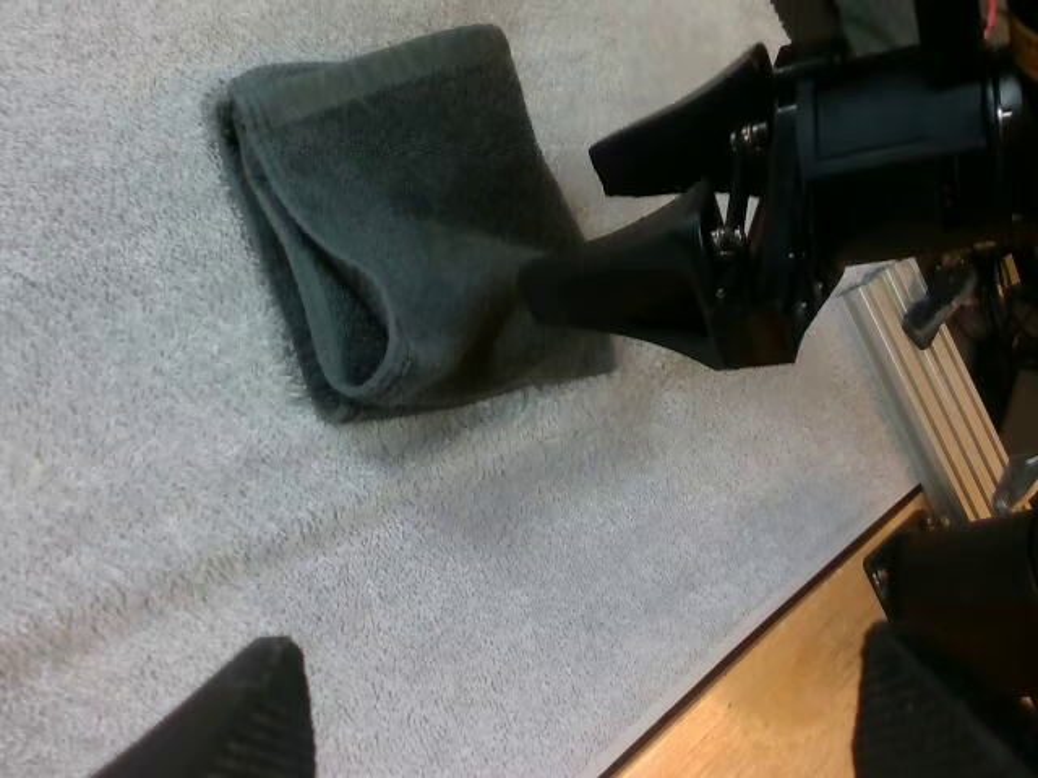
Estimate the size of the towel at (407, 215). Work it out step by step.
Real size ≈ 14.0 cm
Edges: (365, 56), (457, 402)
Size in the image = √((457 - 365)² + (402 - 56)²) = 358 px
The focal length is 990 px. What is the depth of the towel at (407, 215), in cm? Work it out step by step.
Depth = focal length × real size / size in the image = 990 × 14.0 / 358 = 38.7 cm
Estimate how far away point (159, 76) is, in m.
0.369
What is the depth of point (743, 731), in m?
0.453
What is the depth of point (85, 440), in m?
0.317
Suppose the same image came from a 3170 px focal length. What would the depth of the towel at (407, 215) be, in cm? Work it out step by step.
Depth = focal length × real size / size in the image = 3170 × 14.0 / 358 = 124.0 cm
